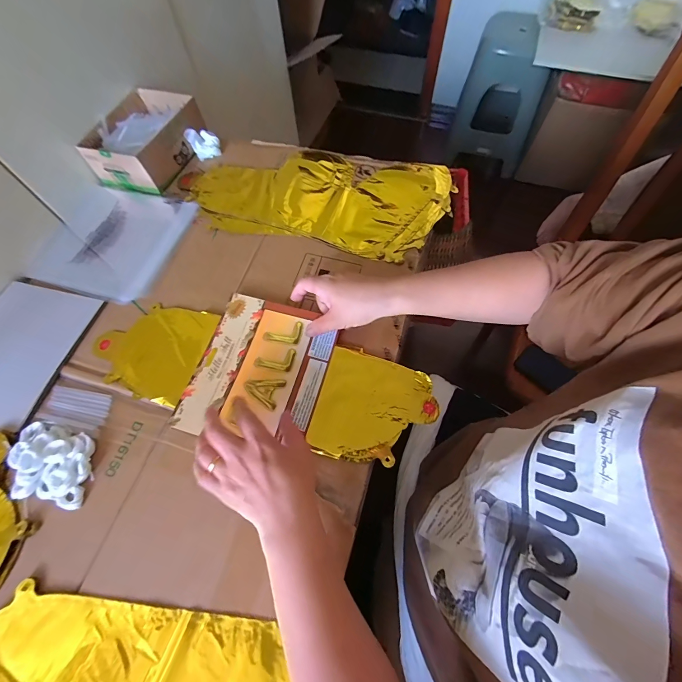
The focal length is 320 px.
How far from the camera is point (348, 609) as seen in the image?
0.263m

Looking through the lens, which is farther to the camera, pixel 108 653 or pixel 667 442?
pixel 108 653

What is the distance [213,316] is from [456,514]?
39.3 centimetres

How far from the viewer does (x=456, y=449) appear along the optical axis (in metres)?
0.447

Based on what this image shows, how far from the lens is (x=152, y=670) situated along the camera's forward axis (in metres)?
0.296

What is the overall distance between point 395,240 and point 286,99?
3.585 feet

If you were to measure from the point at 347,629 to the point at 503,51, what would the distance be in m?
2.007

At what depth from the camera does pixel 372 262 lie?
0.494 m

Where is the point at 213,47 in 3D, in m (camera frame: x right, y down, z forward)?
(-0.420, -0.971, 1.066)

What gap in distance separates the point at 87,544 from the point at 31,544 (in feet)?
0.198

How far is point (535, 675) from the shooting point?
0.187m

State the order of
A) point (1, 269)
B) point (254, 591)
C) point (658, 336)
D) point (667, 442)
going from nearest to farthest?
1. point (667, 442)
2. point (658, 336)
3. point (254, 591)
4. point (1, 269)

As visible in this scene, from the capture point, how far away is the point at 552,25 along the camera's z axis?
1.376 m

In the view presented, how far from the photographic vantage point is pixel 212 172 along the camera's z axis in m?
0.588

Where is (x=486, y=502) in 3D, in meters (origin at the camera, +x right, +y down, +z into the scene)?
(0.126, 0.140, 0.281)

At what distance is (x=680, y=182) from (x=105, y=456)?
4.047 feet

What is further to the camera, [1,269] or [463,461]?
[1,269]

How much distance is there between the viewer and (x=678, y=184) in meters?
0.756

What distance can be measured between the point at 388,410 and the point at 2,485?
45.1 cm

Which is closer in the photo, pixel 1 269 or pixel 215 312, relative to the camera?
pixel 215 312

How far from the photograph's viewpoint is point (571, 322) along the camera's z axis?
31.3 cm

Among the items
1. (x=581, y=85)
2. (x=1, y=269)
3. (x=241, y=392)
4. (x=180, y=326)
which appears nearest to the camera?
(x=241, y=392)

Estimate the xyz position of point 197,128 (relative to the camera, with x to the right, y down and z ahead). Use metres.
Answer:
(-0.270, -0.399, 0.607)
